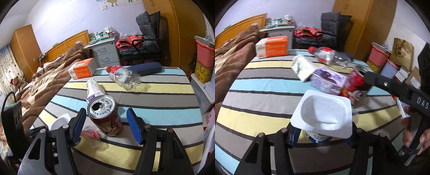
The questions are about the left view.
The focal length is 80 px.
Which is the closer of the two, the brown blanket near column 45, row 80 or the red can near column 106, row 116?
red can
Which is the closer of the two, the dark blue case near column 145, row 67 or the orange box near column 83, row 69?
dark blue case
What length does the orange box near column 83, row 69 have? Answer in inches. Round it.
6
